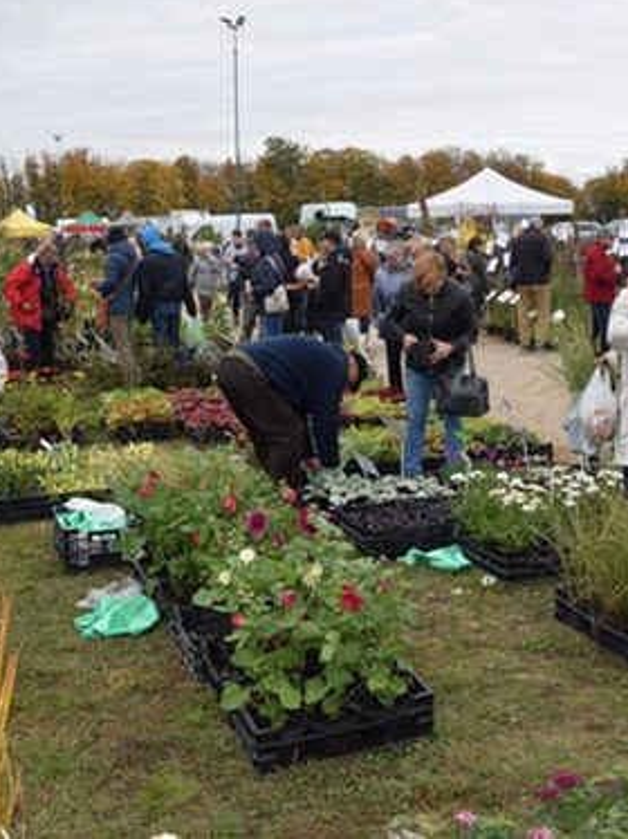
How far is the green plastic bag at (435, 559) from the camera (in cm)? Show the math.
Endpoints: (399, 559), (469, 559)
Real size ≈ 37.0 cm
Apparent size = 469 - 399 = 70 px
Focal length ≈ 1150 px
Depth = focal length × real size / apparent size = 1150 × 37.0 / 70 = 607.9 cm
